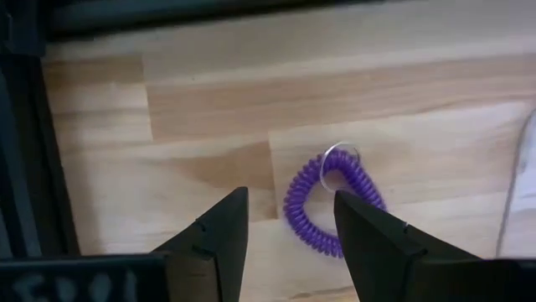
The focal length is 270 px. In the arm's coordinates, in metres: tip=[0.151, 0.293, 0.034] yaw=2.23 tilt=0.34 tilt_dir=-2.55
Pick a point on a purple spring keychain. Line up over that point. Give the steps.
Purple spring keychain: pixel (336, 159)
Spot straight below the gripper: (289, 190)
Offset right in the picture ≈ 0.024 m
Offset up in the picture ≈ 0.016 m
Picture right, in the arm's axes = (cos(yaw), sin(yaw)) = (cos(2.23), sin(2.23)) = (-0.612, 0.790)
Picture up, in the arm's axes = (-sin(yaw), cos(yaw)) = (-0.790, -0.612)
Move = offset right × picture right + offset up × picture up = 0.024 × (-0.612, 0.790) + 0.016 × (-0.790, -0.612) = (-0.027, 0.009) m
Target = tip + move = (0.151, 0.293) + (-0.027, 0.009) = (0.124, 0.302) m
Length of the move = √((-0.027)² + 0.009²) = 0.028 m
Lined up before moving (within 0.02 m)? 0.028 ≥ 0.02, so no
